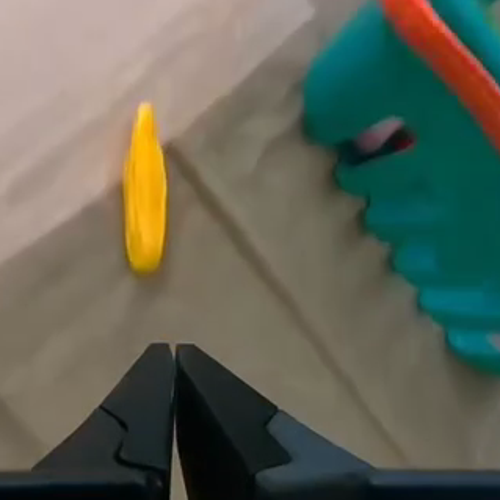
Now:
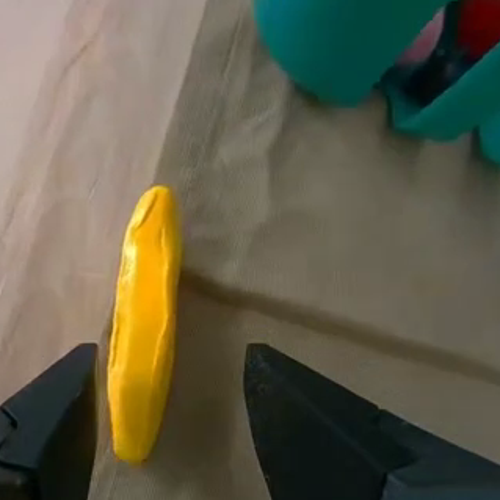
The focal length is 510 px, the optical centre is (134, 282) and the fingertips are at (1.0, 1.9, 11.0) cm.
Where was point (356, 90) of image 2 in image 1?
[331, 139]
